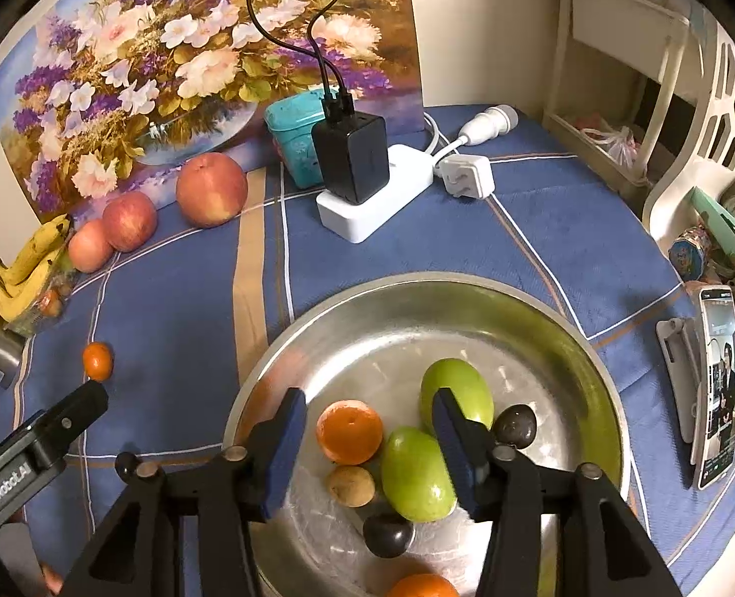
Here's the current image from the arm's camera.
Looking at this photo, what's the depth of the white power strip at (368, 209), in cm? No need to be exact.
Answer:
24 cm or so.
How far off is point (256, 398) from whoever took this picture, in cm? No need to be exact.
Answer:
16 cm from the camera.
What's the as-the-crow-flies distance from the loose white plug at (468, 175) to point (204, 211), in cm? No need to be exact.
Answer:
About 25 cm, straight-line.
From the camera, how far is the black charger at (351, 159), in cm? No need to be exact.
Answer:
The depth is 20 cm.
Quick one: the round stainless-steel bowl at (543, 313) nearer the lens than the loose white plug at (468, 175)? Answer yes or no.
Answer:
Yes.
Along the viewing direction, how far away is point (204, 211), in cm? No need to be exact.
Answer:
I'd estimate 26 cm.
